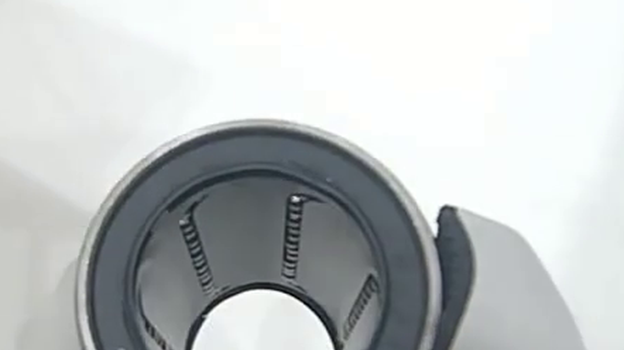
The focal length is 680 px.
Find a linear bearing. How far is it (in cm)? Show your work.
Position in the image: (124, 340)
Endpoints: (80, 255), (430, 338)
Apparent size = √((430 - 80)² + (338 - 255)²) = 360 px
Actual size ≈ 5.1 cm
Depth = focal length × actual size / apparent size = 680 × 5.1 / 360 = 9.6 cm
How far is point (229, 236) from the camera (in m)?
0.118
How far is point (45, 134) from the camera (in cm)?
27.2
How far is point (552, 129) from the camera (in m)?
0.241
